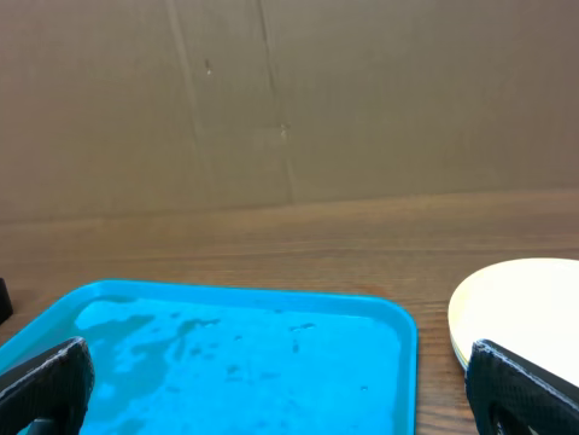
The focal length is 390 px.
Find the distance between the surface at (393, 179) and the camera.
60.9 cm from the camera.
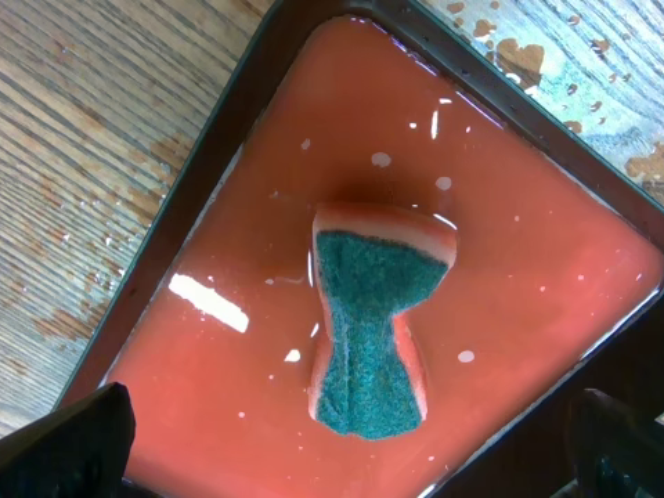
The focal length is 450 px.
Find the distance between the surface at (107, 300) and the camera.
20.7 cm from the camera.
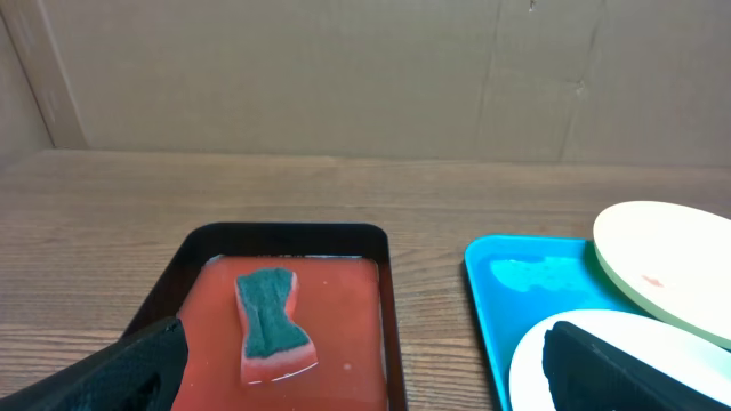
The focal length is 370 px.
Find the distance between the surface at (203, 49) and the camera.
53.8 cm from the camera.
